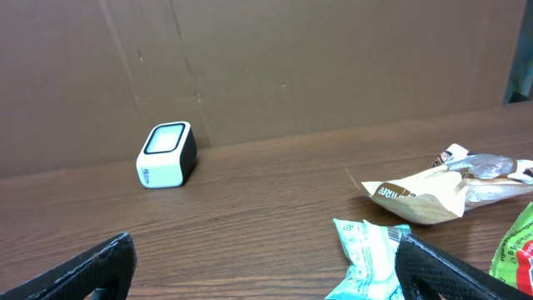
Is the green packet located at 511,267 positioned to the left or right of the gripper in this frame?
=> Looks like right.
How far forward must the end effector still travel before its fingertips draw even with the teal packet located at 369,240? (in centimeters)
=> Around 14.0 centimeters to go.
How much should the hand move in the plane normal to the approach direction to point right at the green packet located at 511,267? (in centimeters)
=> It's 18.9 centimeters to the right and 9.6 centimeters down.
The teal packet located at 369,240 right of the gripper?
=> yep
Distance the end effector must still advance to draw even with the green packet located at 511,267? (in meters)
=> 0.079 meters along the approach axis.
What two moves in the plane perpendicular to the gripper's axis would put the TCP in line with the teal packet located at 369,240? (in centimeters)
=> The in-plane displacement from the gripper axis to the teal packet located at 369,240 amounts to 10.7 centimeters to the right and 12.8 centimeters down.
